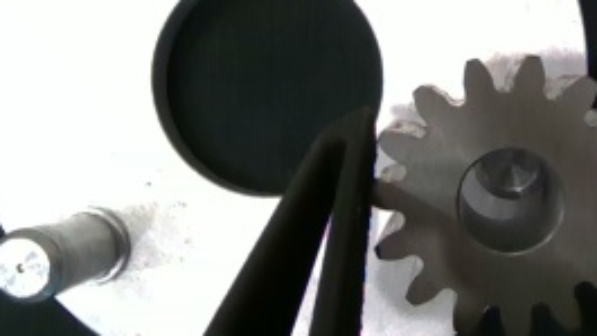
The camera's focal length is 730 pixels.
depth from camera for the white disc at (102, 3)
[A] 93 millimeters
[B] 291 millimeters
[C] 164 millimeters
[D] 515 millimeters
[C] 164 millimeters
How much further from the camera does the point at (217, 3) appear to be than the point at (471, 143)?
[A] 118 millimeters
[B] 59 millimeters
[B] 59 millimeters
Is the gap between the camera and the point at (512, 138) smaller than 60 millimeters?
[A] Yes
[B] No
[B] No
Estimate how far from the lens the point at (122, 246) is.
[A] 310 millimeters
[B] 166 millimeters
[B] 166 millimeters
What's the distance to the point at (149, 50) from the camera position?
[A] 89 millimeters
[B] 163 millimeters
[B] 163 millimeters
